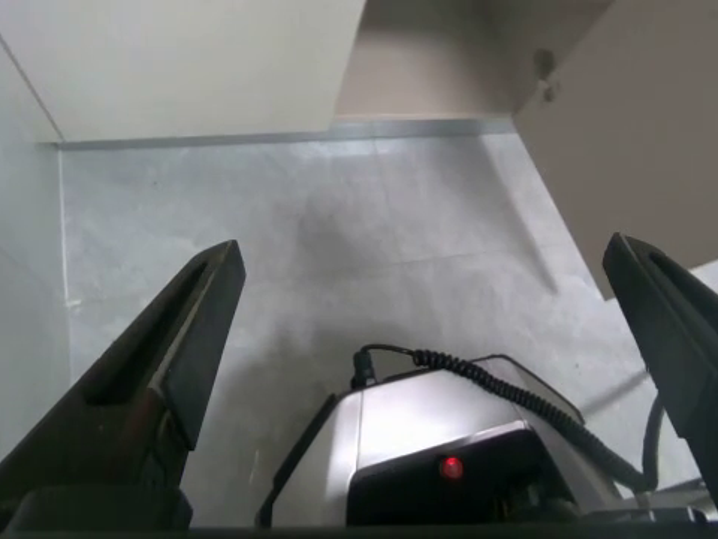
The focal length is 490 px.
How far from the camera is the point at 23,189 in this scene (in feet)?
2.164

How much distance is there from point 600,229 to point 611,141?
15.6cm

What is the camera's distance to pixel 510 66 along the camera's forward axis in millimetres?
879

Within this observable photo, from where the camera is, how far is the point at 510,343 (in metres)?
0.929

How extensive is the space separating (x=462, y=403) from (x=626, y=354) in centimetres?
58.3

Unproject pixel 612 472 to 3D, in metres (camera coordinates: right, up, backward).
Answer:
(0.348, -0.278, -0.634)

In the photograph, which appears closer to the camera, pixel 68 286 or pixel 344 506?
pixel 344 506

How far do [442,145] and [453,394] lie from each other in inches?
24.06

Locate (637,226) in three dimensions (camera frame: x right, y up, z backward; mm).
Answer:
(435, 66, -726)

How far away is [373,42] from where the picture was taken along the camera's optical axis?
2.649 feet

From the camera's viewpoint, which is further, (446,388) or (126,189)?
(126,189)

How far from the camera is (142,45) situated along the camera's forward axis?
1.868ft

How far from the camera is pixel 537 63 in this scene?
0.818 meters

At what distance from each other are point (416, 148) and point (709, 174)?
55.8 cm

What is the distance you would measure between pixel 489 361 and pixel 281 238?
16.94 inches

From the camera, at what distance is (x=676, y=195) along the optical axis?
64.4 centimetres

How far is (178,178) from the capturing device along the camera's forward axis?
0.860 meters

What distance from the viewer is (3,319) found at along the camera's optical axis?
0.553 meters

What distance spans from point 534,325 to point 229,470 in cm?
62.0

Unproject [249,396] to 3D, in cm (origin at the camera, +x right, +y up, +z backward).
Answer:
(-17.4, -20.3, -78.4)

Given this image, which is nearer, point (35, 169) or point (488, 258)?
point (35, 169)
